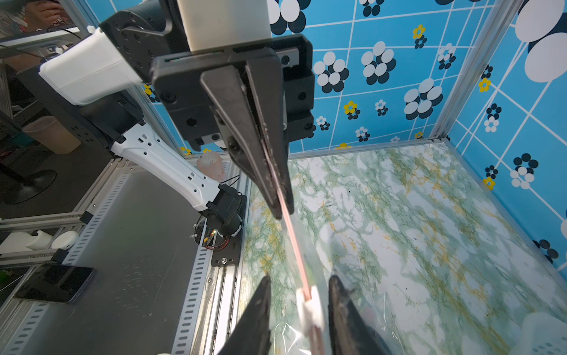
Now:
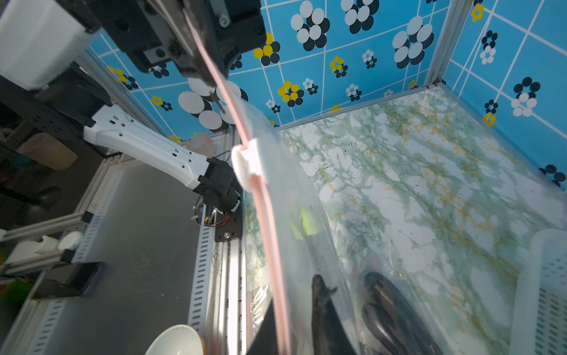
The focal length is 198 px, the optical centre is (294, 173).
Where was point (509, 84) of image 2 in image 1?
[510, 156]
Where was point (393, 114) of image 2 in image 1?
[398, 162]
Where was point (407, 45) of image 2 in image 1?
[417, 101]
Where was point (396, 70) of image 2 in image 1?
[405, 120]
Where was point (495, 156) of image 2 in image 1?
[493, 222]
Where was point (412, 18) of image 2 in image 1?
[425, 79]
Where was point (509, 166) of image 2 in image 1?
[505, 234]
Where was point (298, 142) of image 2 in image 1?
[304, 174]
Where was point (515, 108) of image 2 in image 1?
[514, 178]
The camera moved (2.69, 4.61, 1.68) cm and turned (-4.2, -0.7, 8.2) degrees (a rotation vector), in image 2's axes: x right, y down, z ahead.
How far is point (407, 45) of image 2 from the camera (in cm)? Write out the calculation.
Match in image 1: (417, 101)
Lens distortion: small, but non-square pixels can throw off triangulation
Depth: about 62.6 cm
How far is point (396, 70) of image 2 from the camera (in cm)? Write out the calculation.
Match in image 1: (405, 120)
Lens distortion: small, but non-square pixels can throw off triangulation
Depth: about 68.1 cm
